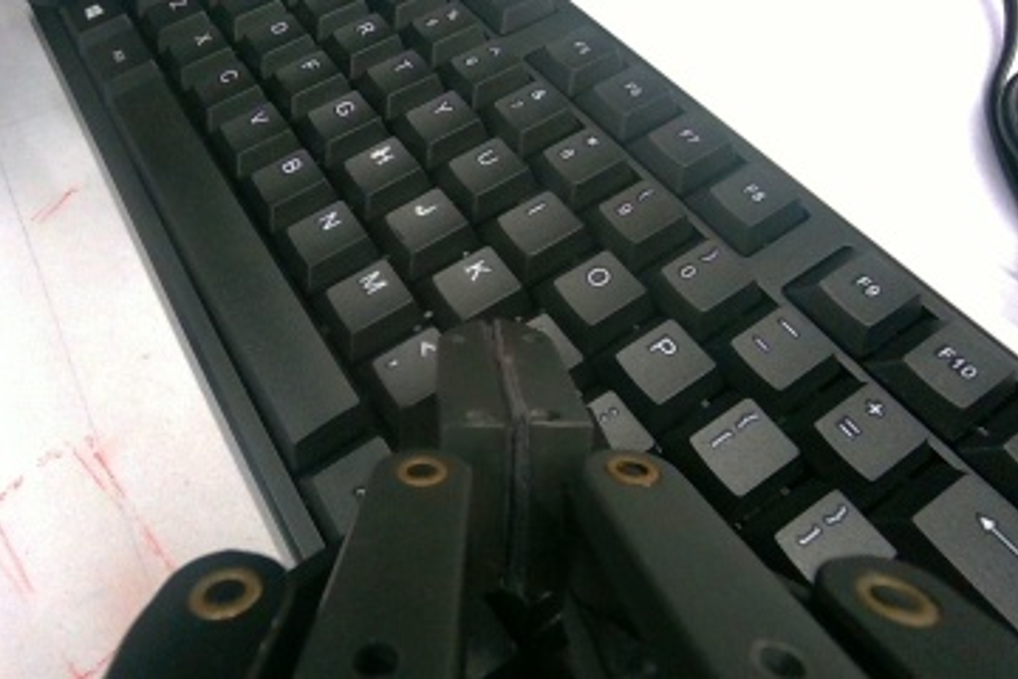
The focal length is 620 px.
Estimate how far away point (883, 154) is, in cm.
16.2
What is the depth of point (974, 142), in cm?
16.3
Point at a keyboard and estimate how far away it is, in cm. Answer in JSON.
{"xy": [402, 168], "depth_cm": 13.6}
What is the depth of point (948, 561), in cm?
9.2
